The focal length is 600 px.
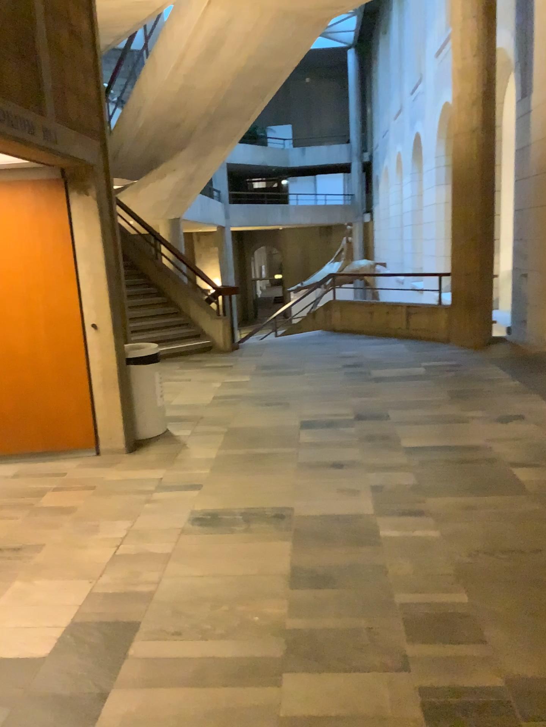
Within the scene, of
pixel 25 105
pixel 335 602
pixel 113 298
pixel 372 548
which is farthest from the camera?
pixel 113 298

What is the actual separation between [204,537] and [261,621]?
0.80 meters

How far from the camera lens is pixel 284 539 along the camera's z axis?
121 inches

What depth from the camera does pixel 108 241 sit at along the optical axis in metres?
4.30

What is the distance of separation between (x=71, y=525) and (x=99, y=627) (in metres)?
1.04

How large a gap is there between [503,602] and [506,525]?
0.70 metres

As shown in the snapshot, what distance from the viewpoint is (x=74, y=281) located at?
4.34m

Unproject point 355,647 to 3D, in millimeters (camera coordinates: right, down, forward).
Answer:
(311, 1085, 2240)

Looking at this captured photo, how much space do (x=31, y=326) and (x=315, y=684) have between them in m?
3.25

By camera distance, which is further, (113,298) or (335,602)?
(113,298)

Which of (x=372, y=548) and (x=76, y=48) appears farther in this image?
(x=76, y=48)

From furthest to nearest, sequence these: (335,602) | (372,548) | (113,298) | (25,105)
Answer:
1. (113,298)
2. (25,105)
3. (372,548)
4. (335,602)

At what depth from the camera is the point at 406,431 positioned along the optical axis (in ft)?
15.2

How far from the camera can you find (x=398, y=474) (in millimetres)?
3830

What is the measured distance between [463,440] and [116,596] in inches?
108

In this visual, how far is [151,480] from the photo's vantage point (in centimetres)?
398

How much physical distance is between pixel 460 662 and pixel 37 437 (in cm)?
344

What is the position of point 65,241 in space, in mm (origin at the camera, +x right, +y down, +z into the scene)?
(-1468, -813, 4293)

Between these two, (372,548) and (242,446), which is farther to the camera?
(242,446)

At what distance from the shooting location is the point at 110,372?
4.46 meters

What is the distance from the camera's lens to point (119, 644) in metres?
2.34

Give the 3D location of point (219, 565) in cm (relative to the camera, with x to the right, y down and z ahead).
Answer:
(-25, 100, 287)

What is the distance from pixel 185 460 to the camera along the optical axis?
14.1ft
